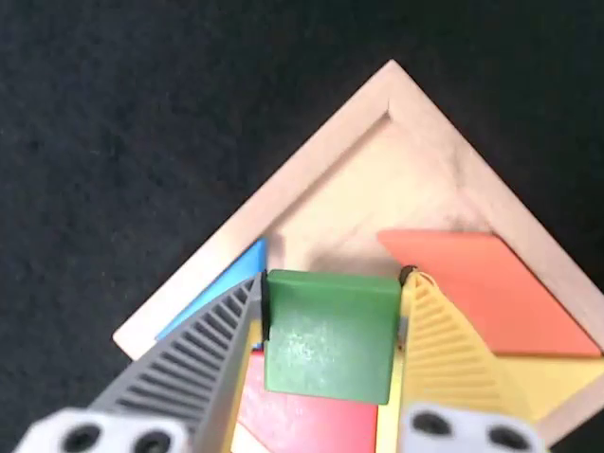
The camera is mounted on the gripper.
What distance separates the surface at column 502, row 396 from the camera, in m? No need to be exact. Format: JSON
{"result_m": 0.08}
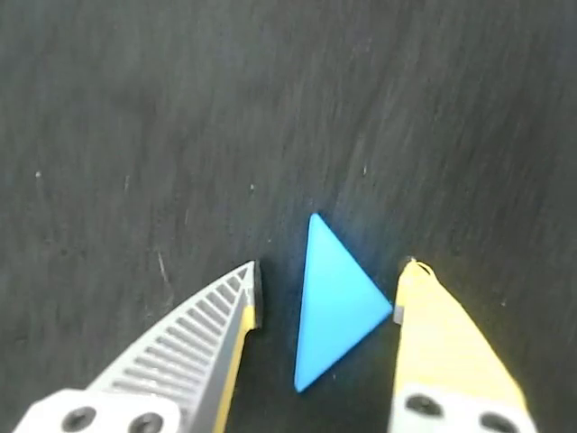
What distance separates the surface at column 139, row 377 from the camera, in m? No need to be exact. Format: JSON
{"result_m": 0.08}
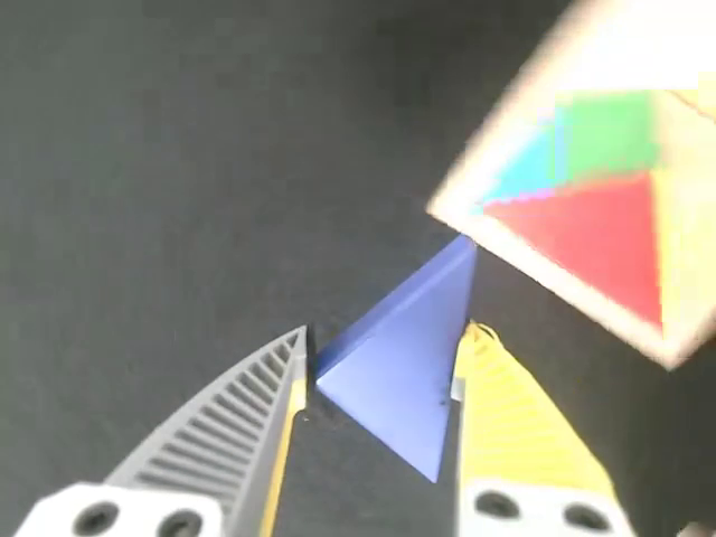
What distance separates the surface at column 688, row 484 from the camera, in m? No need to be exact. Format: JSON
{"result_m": 0.24}
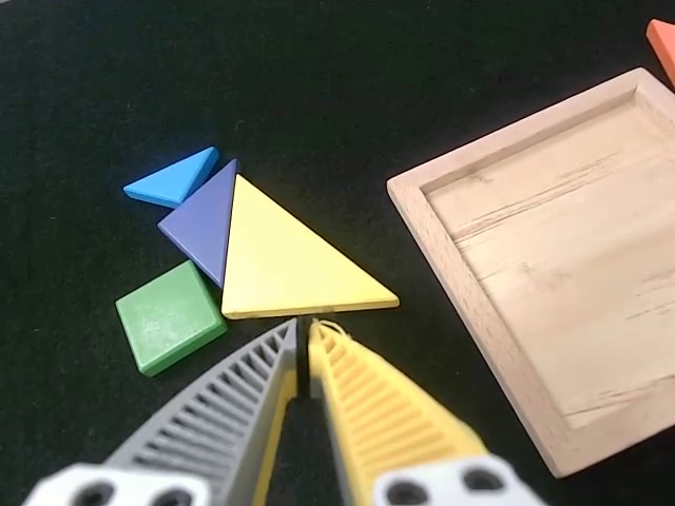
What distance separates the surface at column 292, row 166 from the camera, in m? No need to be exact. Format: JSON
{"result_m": 0.21}
